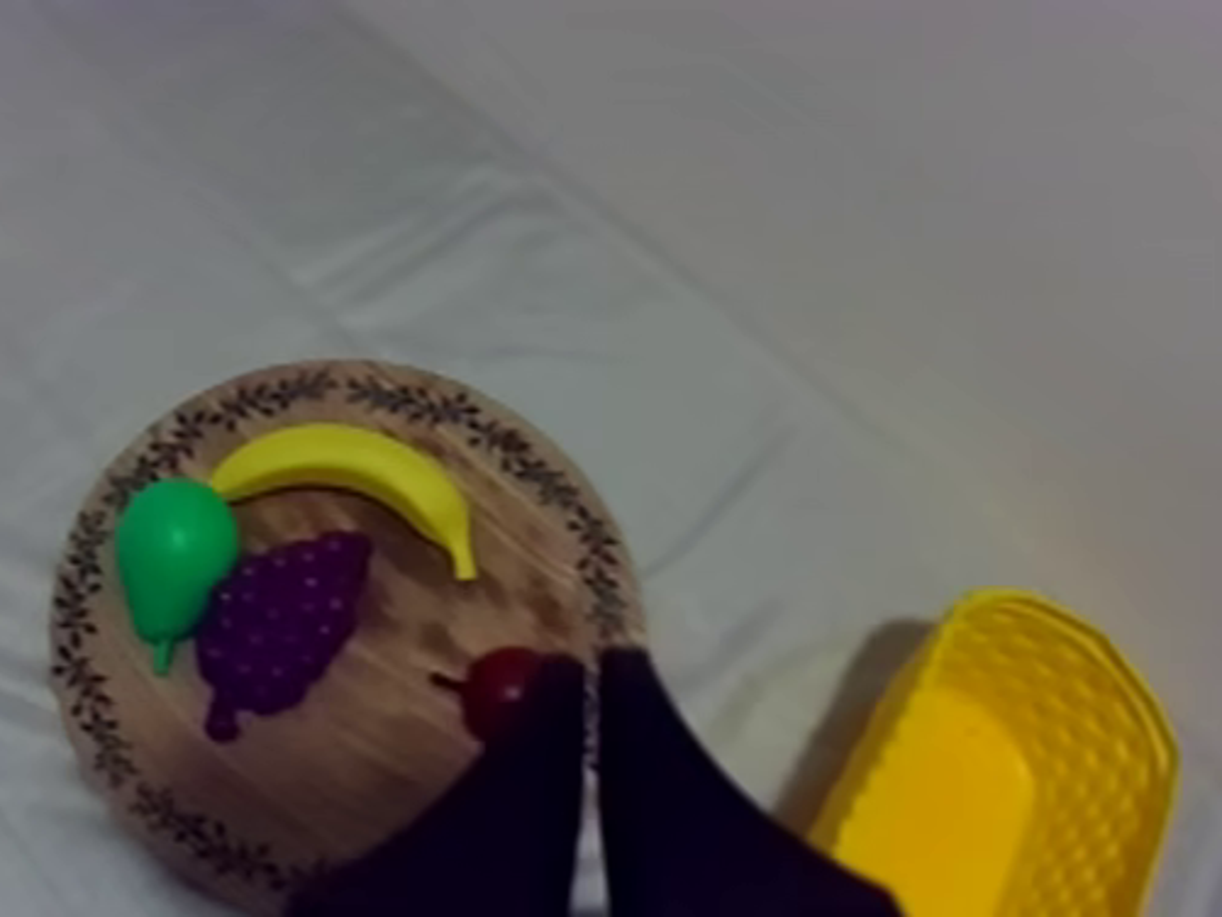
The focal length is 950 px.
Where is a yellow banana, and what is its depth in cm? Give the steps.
Location: (315, 454)
Opposite edges: (245, 446), (469, 523)
Apparent size = √((469 − 245)² + (523 − 446)²) = 237 px
Physical size ≈ 12.4 cm
Distance = focal length × physical size ÷ apparent size = 950 × 12.4 ÷ 237 = 49.7 cm
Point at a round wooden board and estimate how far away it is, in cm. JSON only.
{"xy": [257, 810], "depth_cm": 39.5}
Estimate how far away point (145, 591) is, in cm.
40.2
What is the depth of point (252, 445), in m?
0.461
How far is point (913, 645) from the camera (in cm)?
54.5
